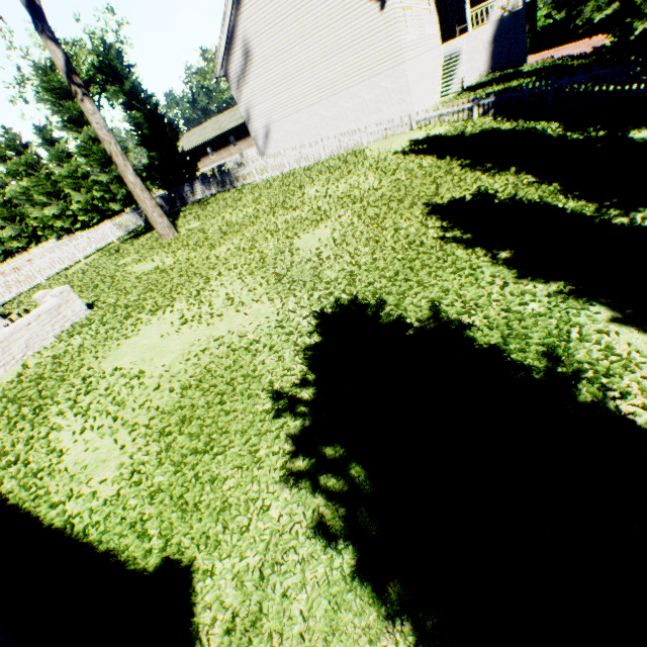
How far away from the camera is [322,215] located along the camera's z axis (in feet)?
32.7

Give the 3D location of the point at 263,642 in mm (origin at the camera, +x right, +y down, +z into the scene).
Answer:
(-488, 2586, 2623)

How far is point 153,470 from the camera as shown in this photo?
165 inches

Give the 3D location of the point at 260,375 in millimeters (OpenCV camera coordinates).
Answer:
(-996, 820, 5098)

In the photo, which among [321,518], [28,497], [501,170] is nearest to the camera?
[321,518]

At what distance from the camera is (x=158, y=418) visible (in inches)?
196

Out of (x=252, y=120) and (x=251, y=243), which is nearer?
(x=251, y=243)

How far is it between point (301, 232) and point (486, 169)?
18.4 ft

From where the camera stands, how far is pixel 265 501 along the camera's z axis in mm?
3527

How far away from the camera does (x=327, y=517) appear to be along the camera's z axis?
3.18 meters

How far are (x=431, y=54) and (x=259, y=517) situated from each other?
26.2 meters

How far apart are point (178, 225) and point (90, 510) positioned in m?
17.2

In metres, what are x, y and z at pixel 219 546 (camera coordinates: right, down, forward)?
(-1.05, 2.26, 3.28)

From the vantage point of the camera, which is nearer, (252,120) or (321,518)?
(321,518)

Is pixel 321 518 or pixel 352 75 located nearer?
pixel 321 518

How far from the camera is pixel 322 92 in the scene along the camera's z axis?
17750 millimetres

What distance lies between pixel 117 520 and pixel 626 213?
983 centimetres

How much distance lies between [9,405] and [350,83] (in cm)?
1928

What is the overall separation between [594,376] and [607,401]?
0.99ft

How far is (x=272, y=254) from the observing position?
29.0 ft

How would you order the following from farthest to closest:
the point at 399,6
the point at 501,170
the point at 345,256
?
the point at 399,6
the point at 501,170
the point at 345,256

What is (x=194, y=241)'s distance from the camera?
510 inches

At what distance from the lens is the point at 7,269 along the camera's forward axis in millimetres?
36656
